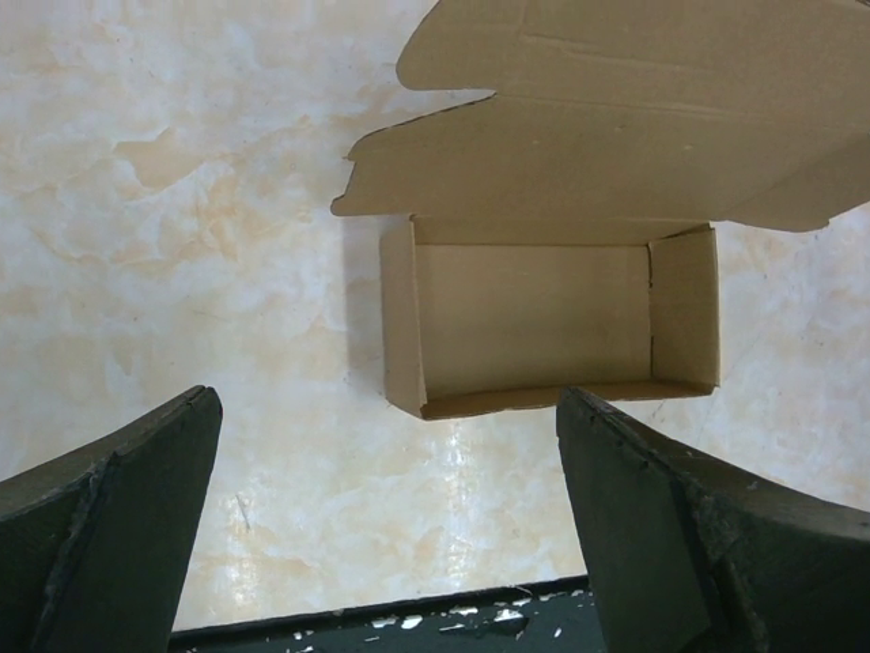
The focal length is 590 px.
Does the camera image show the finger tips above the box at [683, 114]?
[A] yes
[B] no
[B] no
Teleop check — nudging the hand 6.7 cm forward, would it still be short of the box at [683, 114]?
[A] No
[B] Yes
[B] Yes
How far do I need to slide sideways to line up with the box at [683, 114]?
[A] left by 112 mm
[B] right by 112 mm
[B] right by 112 mm
